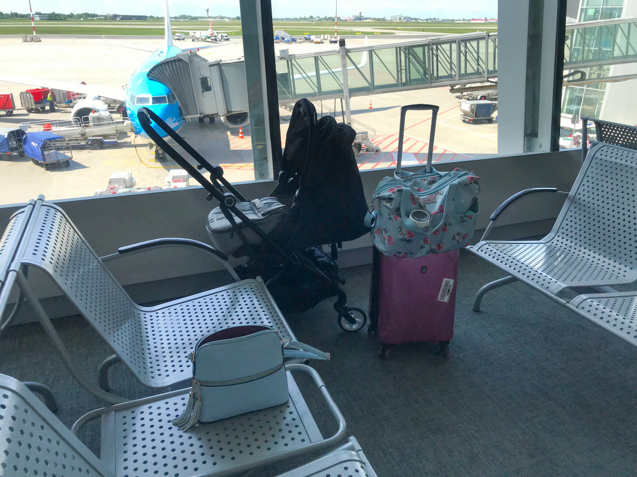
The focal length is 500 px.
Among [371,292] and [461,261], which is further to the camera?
[461,261]

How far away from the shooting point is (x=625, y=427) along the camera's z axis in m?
2.04

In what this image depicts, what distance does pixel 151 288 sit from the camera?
3160mm

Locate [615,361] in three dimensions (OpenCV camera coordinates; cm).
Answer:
(147, 61, 246)

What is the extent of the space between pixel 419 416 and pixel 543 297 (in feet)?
4.71

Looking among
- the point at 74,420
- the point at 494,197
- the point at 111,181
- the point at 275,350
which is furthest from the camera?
the point at 494,197

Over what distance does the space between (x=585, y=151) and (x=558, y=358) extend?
1197 millimetres

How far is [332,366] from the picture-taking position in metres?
2.48

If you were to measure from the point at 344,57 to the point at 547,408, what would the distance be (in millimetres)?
2587

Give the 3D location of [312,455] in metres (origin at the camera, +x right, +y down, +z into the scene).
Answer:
(-0.02, 0.85, 1.95)

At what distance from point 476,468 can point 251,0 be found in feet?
9.07

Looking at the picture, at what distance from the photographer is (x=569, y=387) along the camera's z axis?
2.29 m

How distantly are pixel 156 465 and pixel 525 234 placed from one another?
11.4ft

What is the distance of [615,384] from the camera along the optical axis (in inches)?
90.1

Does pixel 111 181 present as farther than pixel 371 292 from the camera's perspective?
Yes

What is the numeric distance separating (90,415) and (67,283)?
0.41m

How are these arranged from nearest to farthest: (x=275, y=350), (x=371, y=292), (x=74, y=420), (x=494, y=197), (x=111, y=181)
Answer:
(x=275, y=350) → (x=74, y=420) → (x=371, y=292) → (x=111, y=181) → (x=494, y=197)

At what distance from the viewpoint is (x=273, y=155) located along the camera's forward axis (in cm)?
329

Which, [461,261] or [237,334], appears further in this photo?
[461,261]

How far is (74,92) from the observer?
3.11m

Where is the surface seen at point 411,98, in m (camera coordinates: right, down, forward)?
(0.68, -1.04, 3.68)

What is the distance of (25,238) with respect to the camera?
4.85 feet

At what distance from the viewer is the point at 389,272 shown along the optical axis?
2.37 meters
